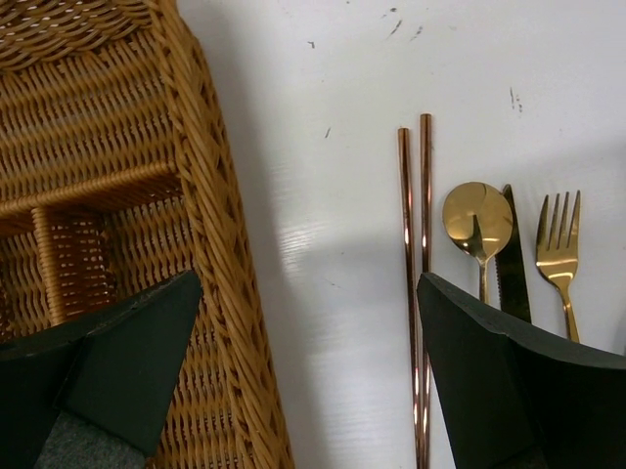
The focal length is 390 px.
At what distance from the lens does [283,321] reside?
0.250 metres

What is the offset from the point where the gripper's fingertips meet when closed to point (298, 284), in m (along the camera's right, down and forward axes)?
(-0.009, 0.015, 0.100)

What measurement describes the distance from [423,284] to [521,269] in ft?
0.396

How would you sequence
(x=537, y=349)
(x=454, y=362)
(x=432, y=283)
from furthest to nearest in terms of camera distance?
(x=432, y=283) > (x=454, y=362) > (x=537, y=349)

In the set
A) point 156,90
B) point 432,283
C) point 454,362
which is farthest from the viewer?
point 156,90

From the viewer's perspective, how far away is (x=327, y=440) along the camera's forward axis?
0.246 metres

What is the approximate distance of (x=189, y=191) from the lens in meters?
0.196

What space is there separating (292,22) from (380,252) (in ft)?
0.530

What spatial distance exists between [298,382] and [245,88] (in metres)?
0.197

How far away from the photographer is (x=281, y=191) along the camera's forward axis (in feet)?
0.824

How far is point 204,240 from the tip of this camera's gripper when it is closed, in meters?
0.075

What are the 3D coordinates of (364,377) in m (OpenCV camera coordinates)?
(0.027, 0.093, 0.244)

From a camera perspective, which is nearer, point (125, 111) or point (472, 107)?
point (472, 107)

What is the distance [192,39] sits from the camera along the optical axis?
24.2 centimetres

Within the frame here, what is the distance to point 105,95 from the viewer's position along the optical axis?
0.259 metres

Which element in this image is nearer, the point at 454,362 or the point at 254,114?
the point at 454,362

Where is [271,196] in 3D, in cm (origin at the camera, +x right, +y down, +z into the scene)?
(-3.3, -2.3, 25.2)

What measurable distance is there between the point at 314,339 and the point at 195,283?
12.2cm

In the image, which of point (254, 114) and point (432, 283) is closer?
point (432, 283)

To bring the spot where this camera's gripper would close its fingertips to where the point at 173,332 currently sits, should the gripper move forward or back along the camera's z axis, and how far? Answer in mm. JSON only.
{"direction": "back", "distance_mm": 25}

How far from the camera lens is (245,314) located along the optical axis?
20.2cm

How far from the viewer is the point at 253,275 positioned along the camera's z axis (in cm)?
24.8

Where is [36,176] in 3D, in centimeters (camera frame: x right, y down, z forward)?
(-19.9, -3.9, 26.5)

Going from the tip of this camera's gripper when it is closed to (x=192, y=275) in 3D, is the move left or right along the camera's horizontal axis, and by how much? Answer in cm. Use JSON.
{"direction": "left", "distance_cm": 4.3}

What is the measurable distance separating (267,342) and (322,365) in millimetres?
38

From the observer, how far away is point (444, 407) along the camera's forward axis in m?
0.117

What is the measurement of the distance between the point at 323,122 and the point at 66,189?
15.3cm
